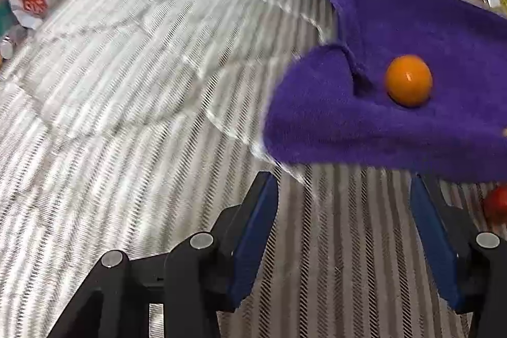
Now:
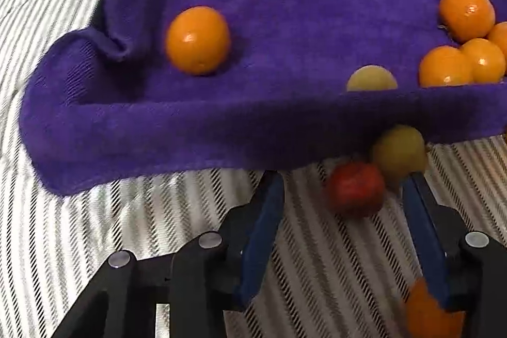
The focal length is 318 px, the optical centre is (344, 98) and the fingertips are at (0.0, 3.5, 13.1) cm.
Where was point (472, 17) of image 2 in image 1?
out of view
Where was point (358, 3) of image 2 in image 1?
[494, 83]
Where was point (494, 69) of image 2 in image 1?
out of view
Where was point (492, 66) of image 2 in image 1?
out of view
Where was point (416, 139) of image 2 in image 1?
out of view
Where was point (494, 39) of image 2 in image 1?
out of view
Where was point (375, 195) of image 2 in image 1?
out of view
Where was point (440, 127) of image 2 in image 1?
out of view
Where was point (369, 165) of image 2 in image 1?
out of view
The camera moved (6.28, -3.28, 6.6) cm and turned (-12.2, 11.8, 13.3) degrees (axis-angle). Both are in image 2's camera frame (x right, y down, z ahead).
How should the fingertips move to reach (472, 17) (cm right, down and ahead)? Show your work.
In image 1: out of view, so can't triangulate
Depth by eye ≈ 20.9 cm
Right of the camera ≈ 9.2 cm
Down from the camera ≈ -5.8 cm
Offset = (right, down, depth) - fingertips = (9.2, -5.8, 20.9) - (0.0, 3.5, 13.1) = (9.2, -9.3, 7.8) cm
Would closing now pinch that exact spot? no
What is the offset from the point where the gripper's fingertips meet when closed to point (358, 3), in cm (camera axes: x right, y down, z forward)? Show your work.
In image 1: (494, 83)
Lens distortion: too large to triangulate
Depth by eye ≈ 22.6 cm
Right of the camera ≈ 1.0 cm
Down from the camera ≈ -7.0 cm
Offset = (right, down, depth) - fingertips = (1.0, -7.0, 22.6) - (0.0, 3.5, 13.1) = (1.0, -10.5, 9.5) cm
Would closing now pinch that exact spot? no
